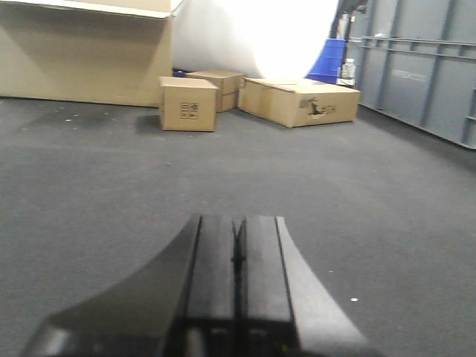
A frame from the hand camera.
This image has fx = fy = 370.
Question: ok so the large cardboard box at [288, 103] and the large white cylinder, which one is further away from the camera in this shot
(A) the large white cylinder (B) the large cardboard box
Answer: (A) the large white cylinder

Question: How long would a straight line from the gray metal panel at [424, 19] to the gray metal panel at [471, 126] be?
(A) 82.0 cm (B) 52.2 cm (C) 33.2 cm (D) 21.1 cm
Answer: (C) 33.2 cm

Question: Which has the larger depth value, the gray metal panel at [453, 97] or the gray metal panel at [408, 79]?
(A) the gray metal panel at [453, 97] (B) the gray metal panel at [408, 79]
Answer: (B) the gray metal panel at [408, 79]

